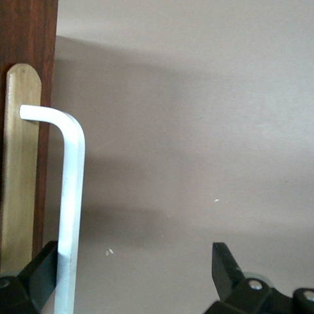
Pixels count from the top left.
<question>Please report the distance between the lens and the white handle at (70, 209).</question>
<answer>131 millimeters</answer>
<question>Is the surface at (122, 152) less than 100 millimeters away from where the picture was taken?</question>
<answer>no</answer>
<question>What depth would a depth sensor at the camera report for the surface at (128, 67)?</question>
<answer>274 millimeters</answer>
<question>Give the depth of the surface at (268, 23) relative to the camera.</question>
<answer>262 millimeters</answer>
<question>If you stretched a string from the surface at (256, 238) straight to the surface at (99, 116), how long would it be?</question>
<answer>220 millimeters</answer>
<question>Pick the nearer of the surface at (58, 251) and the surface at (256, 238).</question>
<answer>the surface at (58, 251)</answer>
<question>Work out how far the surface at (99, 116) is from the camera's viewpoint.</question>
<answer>280 millimeters</answer>
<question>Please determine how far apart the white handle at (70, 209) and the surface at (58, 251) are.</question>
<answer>28 millimeters</answer>
